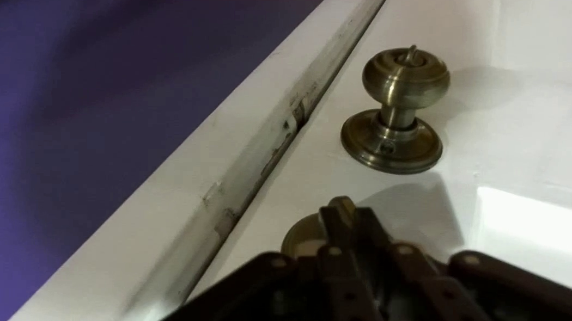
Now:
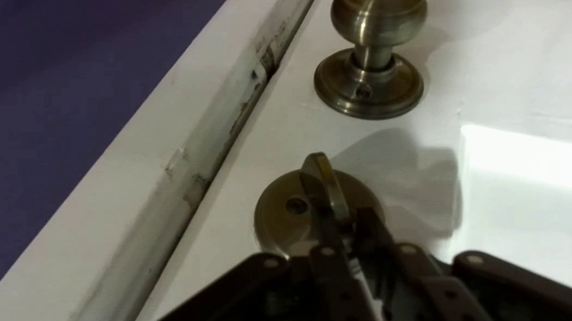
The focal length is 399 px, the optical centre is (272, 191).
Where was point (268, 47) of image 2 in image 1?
[300, 101]
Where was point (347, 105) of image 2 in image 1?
[371, 158]
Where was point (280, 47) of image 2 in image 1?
[311, 103]
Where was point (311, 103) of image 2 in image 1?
[337, 154]
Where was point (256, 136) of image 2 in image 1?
[285, 179]
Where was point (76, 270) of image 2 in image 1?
[115, 282]
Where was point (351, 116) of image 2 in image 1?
[374, 169]
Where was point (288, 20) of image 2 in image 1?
[319, 81]
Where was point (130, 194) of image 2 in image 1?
[169, 218]
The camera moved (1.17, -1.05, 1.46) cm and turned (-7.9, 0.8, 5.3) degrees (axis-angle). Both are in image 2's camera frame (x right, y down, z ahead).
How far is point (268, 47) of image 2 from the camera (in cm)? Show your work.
Same point in image 1: (300, 101)
Lens distortion: small
Corrected for the turn = (300, 101) rotated by (7.9, -0.8, -5.3) degrees = (284, 39)
Shift in x = 284 - 268 = 16 px
Pixels from centre = 284 - 272 = 12 px
Depth = (focal length × move right - pixels from centre × move ahead) / shift = (399 × 1.17 - 12 × 1.46) / 16 = (466.83 - 17.52) / 16 = 449.31 / 16 = 28.1 cm
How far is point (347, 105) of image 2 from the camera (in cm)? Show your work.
Same point in image 1: (371, 158)
Lens distortion: small
Corrected for the turn = (371, 158) rotated by (7.9, -0.8, -5.3) degrees = (361, 93)
Shift in x = 361 - 347 = 14 px
Pixels from centre = 361 - 272 = 89 px
Depth = (focal length × move right - pixels from centre × move ahead) / shift = (399 × 1.17 - 89 × 1.46) / 14 = (466.83 - 129.94) / 14 = 336.89 / 14 = 24.1 cm
